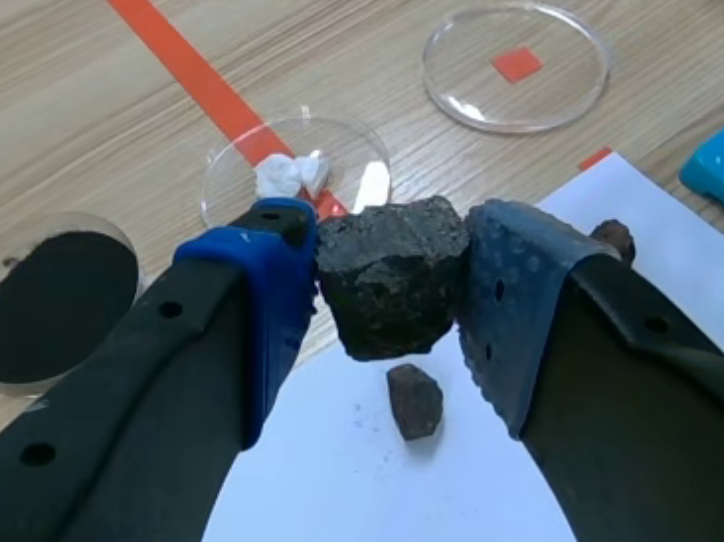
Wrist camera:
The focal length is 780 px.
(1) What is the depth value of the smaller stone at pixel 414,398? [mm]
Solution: 289
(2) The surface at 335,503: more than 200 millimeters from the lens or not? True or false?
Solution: true
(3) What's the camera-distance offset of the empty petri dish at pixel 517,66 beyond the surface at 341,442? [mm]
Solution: 100
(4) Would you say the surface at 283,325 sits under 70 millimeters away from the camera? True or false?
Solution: false
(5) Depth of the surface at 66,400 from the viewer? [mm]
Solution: 82
